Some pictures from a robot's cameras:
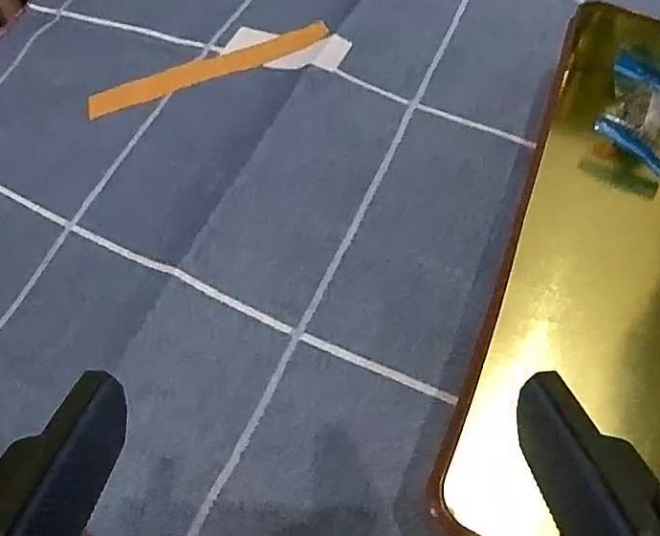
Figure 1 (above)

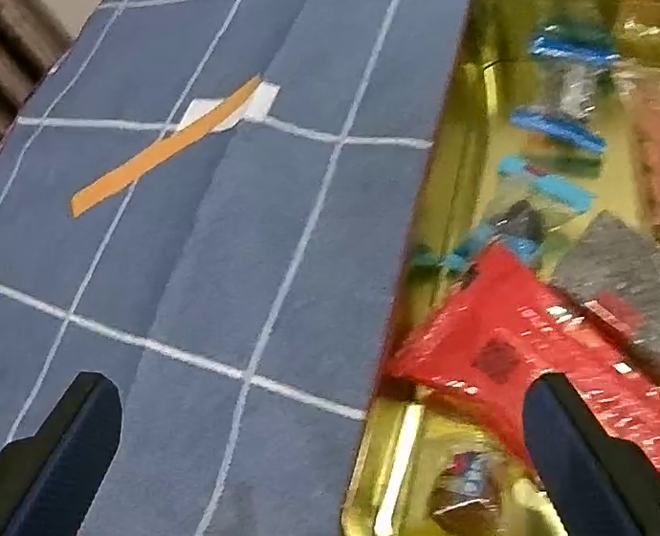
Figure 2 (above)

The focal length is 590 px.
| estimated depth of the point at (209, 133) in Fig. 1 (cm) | 29.8 |
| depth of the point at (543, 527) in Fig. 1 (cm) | 19.8 |
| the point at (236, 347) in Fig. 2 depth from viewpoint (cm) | 26.9 |
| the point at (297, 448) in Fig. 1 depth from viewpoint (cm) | 22.0 |
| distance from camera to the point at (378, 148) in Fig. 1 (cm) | 28.1 |
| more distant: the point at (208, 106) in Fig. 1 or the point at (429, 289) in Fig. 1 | point at (208, 106) in Fig. 1 |
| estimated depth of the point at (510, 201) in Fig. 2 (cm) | 23.3 |
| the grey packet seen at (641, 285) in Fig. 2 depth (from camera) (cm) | 19.5 |
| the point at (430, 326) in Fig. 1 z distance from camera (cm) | 23.9 |
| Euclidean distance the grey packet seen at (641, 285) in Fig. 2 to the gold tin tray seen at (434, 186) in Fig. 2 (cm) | 8.8 |
